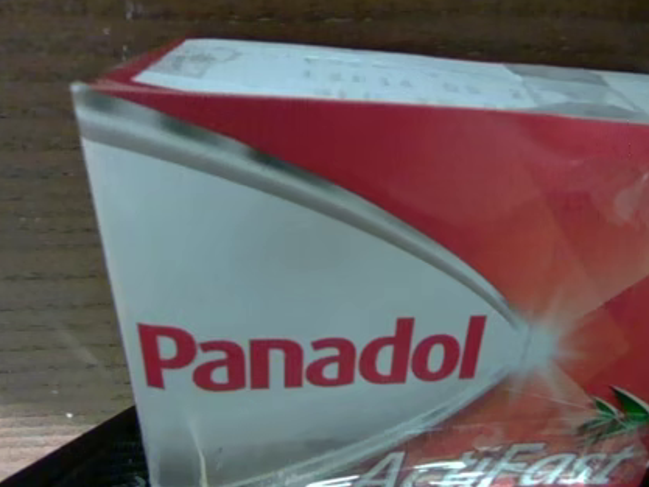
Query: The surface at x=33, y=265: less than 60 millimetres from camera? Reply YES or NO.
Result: NO.
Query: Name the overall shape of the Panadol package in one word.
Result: Rectangular
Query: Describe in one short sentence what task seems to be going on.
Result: The camera seems to be viewing a Panadol box up close, perhaps to identify it or pick it up.
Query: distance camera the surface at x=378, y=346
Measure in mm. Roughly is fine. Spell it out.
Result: Fifty-seven millimetres.
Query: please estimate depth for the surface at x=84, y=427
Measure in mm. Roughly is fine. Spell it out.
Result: One hundred two millimetres.
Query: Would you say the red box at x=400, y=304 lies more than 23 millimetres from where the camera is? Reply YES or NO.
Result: YES.
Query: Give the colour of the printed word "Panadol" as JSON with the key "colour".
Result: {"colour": "red"}
